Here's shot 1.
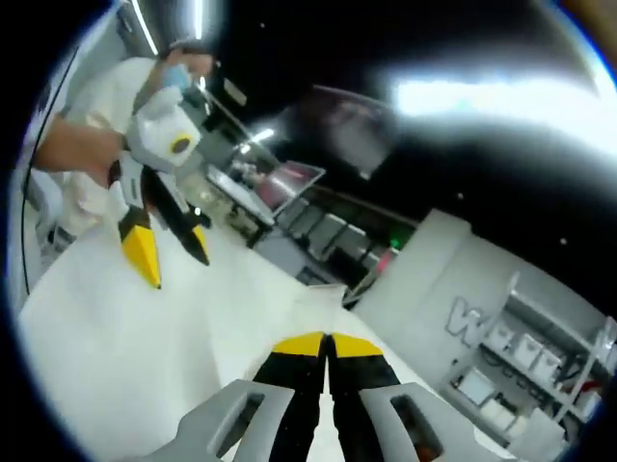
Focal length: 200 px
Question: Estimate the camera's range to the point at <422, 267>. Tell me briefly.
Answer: 8.7 ft from the camera.

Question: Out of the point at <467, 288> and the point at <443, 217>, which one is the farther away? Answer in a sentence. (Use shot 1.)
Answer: The point at <443, 217> is the farther one.

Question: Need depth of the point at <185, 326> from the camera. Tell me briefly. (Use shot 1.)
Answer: About 0.6 ft.

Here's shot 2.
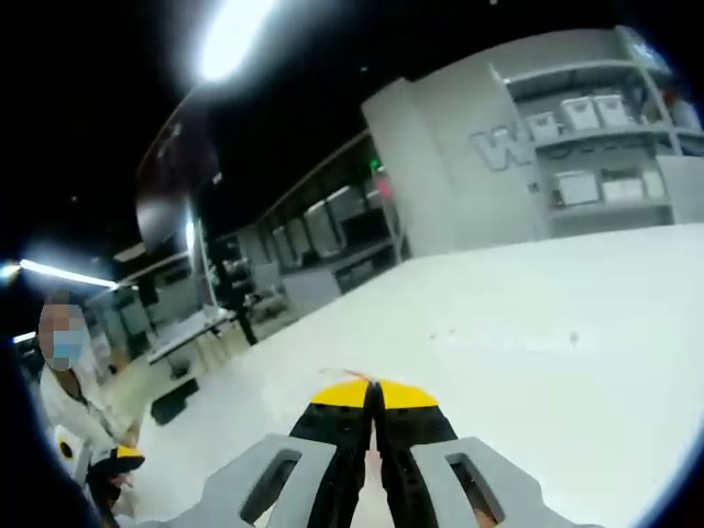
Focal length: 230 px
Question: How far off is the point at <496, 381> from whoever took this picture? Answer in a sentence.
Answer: The camera is 0.7 ft from the point at <496, 381>.

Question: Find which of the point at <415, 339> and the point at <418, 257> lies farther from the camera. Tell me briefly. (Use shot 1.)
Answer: The point at <418, 257>, by depth.

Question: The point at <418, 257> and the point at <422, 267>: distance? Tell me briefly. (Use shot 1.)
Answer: approx 0.5 ft

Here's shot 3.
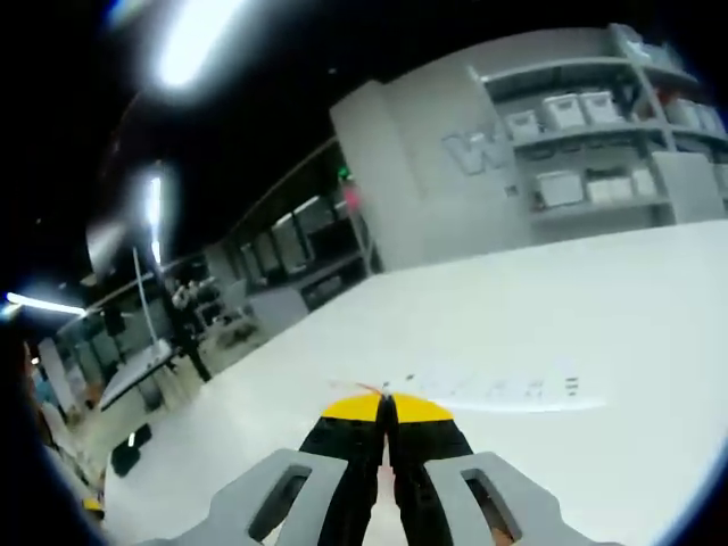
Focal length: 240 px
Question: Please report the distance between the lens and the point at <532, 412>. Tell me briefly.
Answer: 0.6 ft from the camera.

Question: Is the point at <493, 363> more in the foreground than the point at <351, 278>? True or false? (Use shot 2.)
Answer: True

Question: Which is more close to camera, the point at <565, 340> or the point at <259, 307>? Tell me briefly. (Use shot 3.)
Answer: The point at <565, 340>, it seems.

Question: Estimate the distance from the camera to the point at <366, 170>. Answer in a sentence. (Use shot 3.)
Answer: The point at <366, 170> sits about 8.2 ft away.

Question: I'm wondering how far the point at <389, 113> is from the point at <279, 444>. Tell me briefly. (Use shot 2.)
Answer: ~10.1 ft

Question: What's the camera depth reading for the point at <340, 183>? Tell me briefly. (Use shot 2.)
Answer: Somewhere near 12.0 ft.

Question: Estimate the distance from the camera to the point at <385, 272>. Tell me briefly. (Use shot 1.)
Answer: About 9.2 ft.

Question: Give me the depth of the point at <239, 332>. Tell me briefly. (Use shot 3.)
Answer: Roughly 9.5 ft.

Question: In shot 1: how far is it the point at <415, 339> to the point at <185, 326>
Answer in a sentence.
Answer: I'd say 8.8 ft.

